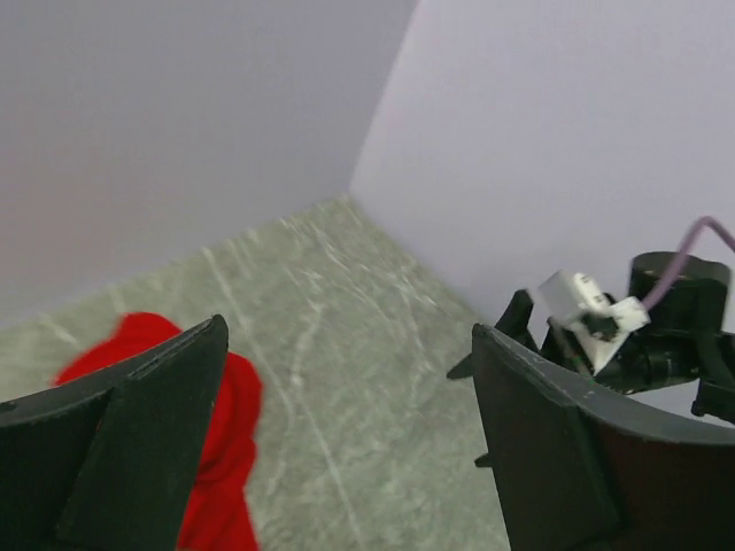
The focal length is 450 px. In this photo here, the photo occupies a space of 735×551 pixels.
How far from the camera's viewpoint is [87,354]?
0.512m

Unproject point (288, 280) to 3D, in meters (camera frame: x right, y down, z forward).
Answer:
(-0.127, 0.004, 0.744)

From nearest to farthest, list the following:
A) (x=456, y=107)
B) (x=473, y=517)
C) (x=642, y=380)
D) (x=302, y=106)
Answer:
(x=642, y=380)
(x=473, y=517)
(x=302, y=106)
(x=456, y=107)

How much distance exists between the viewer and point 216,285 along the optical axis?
687mm

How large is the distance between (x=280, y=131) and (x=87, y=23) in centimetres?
31.1

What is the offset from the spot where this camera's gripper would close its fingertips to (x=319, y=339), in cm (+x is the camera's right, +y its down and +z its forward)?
(-6.4, 7.5, 53.6)

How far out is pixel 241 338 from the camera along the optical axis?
0.641m

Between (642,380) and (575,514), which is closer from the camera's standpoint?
(575,514)

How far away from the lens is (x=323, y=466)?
0.557 metres

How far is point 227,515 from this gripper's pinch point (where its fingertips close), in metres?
0.420

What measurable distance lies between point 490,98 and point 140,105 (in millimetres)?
502

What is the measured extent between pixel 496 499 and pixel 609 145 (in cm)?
51.5

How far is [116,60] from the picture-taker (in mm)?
434

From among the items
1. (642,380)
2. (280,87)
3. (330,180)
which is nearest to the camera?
(642,380)

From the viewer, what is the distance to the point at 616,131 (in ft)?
2.016

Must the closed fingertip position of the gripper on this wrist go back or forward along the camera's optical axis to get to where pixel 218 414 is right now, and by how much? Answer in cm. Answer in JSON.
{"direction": "forward", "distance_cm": 33.3}

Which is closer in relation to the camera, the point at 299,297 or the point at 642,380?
the point at 642,380

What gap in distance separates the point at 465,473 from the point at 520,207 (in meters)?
0.424

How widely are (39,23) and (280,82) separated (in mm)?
294

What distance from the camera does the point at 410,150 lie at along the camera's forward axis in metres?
0.836

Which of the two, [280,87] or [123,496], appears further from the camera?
[280,87]

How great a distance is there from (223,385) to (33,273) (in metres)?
0.266

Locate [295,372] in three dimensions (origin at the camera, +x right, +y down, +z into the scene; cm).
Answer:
(-9.9, 13.2, 63.3)

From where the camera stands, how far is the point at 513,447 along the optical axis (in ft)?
0.353

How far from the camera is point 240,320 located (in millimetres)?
660

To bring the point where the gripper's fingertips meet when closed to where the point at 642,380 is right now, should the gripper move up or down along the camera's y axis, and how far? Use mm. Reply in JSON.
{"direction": "down", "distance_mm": 69}

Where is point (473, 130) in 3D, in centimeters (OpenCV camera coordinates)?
(17.9, -24.6, 74.3)
